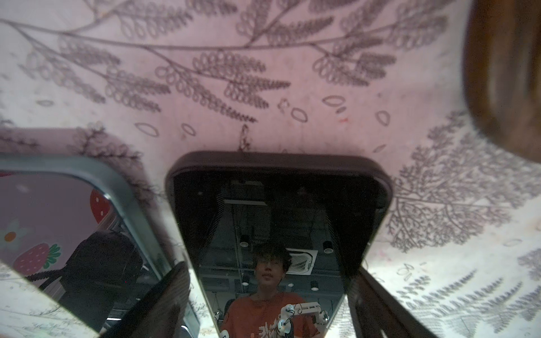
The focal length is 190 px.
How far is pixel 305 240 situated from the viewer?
0.072 meters

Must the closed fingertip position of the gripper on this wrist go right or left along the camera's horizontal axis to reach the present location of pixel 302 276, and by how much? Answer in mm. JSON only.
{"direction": "right", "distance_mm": 17}

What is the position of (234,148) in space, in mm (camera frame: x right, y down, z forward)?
(-11, -5, 63)

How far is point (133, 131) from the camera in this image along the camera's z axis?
61 mm

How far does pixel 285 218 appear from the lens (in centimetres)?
6.6

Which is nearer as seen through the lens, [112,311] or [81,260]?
[81,260]

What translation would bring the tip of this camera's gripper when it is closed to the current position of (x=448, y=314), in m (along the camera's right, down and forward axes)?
(0.116, 0.038, 0.025)

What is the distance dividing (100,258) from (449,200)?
0.460ft

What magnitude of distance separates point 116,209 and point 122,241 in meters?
0.018

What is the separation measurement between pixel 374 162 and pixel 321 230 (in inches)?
1.13

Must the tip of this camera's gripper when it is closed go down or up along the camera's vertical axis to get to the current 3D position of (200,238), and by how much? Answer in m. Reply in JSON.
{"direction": "up", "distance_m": 0.024}

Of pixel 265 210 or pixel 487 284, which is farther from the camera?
pixel 487 284

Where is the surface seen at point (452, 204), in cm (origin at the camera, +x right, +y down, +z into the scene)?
(7.2, 1.4, 7.3)

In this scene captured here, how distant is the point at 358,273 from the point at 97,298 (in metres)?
0.128

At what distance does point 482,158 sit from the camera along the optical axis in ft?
0.205

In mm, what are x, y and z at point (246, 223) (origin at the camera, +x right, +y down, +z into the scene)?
(-7, 20, 68)

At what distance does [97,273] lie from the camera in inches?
3.31

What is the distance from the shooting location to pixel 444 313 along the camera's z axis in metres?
0.119

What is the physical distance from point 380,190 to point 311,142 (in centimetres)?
2.5

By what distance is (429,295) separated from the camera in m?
0.108

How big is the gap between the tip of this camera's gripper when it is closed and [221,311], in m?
0.037

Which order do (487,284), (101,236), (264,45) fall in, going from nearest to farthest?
(264,45)
(101,236)
(487,284)

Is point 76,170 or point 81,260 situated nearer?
point 76,170

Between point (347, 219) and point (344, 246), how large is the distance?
1.4 cm

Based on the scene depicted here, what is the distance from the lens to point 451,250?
8.7cm

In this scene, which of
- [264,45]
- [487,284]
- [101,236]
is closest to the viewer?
[264,45]

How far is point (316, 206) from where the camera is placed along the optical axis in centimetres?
6.3
